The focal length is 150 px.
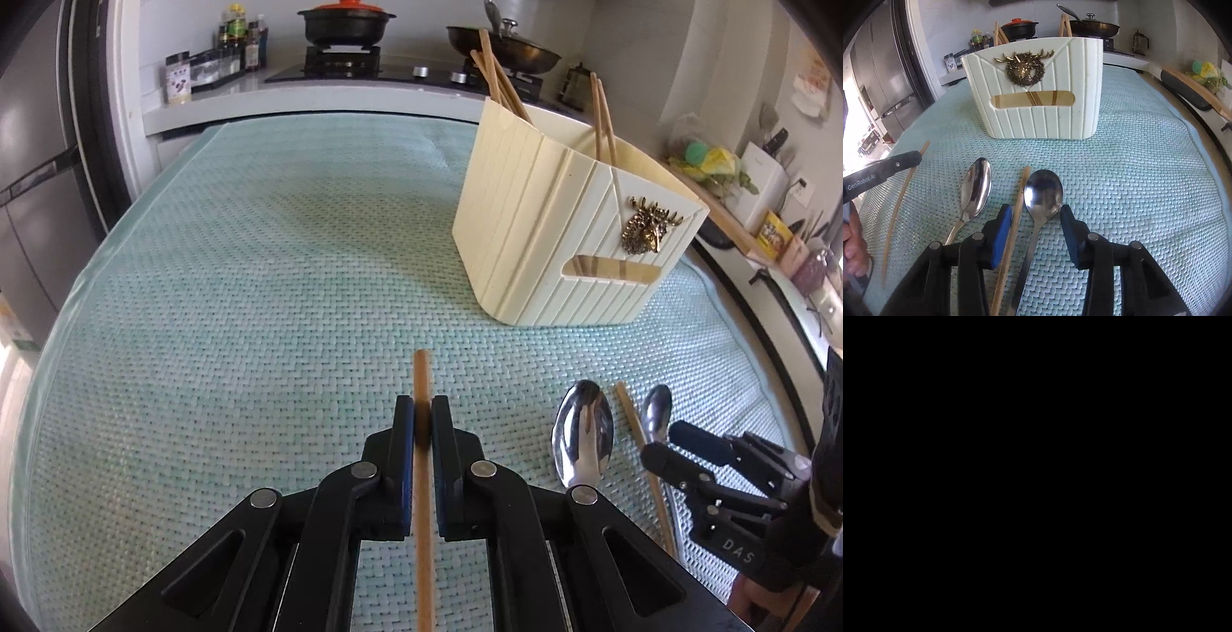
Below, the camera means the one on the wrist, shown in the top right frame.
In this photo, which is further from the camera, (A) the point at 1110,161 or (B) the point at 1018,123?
(B) the point at 1018,123

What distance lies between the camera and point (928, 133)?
274 mm

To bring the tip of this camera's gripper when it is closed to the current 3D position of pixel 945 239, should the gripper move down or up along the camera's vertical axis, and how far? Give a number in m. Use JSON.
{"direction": "down", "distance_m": 0.037}

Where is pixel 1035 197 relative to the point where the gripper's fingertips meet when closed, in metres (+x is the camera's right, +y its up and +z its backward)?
(-0.001, 0.010, -0.002)

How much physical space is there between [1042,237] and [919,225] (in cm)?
14.9

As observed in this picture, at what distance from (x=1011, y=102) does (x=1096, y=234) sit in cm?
15.3

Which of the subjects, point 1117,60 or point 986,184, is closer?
point 986,184

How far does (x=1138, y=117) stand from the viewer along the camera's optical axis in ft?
0.66

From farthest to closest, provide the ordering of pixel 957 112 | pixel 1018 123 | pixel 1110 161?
pixel 957 112
pixel 1018 123
pixel 1110 161

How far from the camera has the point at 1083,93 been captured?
0.432ft

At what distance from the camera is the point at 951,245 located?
6.8 centimetres

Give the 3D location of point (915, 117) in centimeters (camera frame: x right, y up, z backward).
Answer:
(-81.6, 34.2, -73.0)

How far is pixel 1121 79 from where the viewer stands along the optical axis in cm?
33.7

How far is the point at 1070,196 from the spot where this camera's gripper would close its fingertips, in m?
0.04

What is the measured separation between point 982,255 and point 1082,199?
0.327 feet

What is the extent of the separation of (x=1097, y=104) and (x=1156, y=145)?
115 mm

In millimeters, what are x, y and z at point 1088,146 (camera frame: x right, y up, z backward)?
(67, 27, -177)

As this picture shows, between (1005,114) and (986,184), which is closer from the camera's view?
(986,184)

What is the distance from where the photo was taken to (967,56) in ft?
0.37

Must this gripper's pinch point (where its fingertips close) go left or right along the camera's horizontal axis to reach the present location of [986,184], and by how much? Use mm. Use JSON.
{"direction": "left", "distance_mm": 47}

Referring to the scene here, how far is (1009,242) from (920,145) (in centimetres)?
28.2

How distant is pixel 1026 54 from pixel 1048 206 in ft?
0.46

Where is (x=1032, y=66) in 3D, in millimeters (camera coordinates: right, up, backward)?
(-2, 95, -117)

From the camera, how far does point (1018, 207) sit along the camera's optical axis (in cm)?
13.5

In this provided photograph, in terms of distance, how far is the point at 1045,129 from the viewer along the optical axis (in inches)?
7.04

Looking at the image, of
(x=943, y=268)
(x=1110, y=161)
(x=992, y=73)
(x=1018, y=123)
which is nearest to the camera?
(x=943, y=268)

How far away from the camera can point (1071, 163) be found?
0.16m
